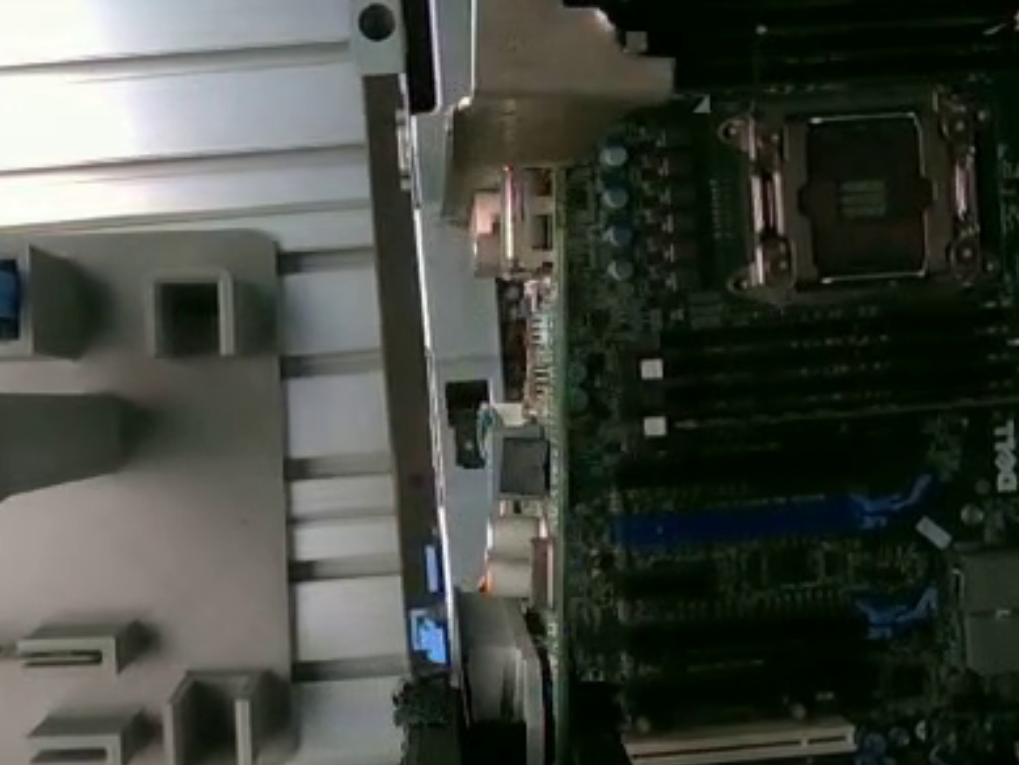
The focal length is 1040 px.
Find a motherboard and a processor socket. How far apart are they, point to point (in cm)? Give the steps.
Motherboard: at (899, 506), depth ~ 37.3 cm
Processor socket: at (863, 187), depth ~ 37.8 cm
Difference across the image ~ 11.8 cm
Depth difference = 37.8 - 37.3 = 0.5 cm
Distance = sqrt(difference across the image**2 + depth difference**2) = sqrt(11.8**2 + 0.5**2) = 11.8 cm
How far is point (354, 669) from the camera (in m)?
0.403
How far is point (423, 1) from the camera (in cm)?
24.5
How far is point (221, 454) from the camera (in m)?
0.395
